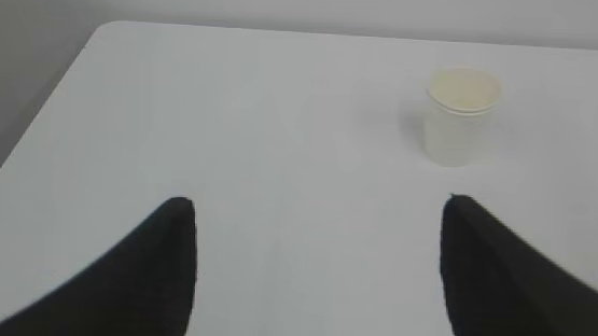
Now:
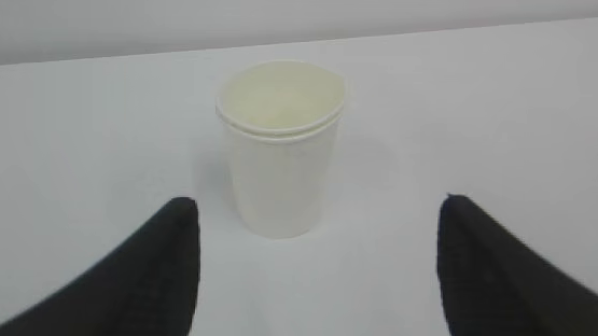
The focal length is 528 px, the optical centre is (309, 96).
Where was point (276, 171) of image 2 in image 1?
[451, 129]
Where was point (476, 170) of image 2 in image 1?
[581, 157]
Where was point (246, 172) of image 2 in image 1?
[434, 126]
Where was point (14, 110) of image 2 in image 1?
[299, 61]
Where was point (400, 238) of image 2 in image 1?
[515, 183]
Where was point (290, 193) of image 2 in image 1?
[456, 142]
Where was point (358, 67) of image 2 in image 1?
[518, 70]
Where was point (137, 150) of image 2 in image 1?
[367, 99]
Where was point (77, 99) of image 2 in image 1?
[332, 60]
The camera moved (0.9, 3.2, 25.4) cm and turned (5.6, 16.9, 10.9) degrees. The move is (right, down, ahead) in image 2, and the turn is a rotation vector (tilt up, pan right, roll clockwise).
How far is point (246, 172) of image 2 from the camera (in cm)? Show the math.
Same point in image 1: (434, 126)
Lens distortion: small
Without the rotation = (434, 126) rotated by (-5.6, -16.9, -10.9) degrees = (285, 168)
Disparity in x = 285 - 246 = 39 px
Pixels from centre = 285 - 309 = -24 px
Depth = (focal length * move right - pixels from centre * move ahead) / disparity = (528 * 0.9 - (-24) * 25.4) / 39 = (475.2 - (-609.6)) / 39 = 1084.8 / 39 = 27.8 cm
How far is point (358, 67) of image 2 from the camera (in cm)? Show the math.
Same point in image 1: (518, 70)
Lens distortion: small
Without the rotation = (518, 70) rotated by (-5.6, -16.9, -10.9) degrees = (350, 100)
Disparity in y = 100 - 67 = 33 px
Pixels from centre = 100 - 96 = 4 px
Depth = (focal length * move down - pixels from centre * move ahead) / disparity = (528 * 3.2 - 4 * 25.4) / 33 = (1689.6 - 101.6) / 33 = 1588 / 33 = 48.1 cm
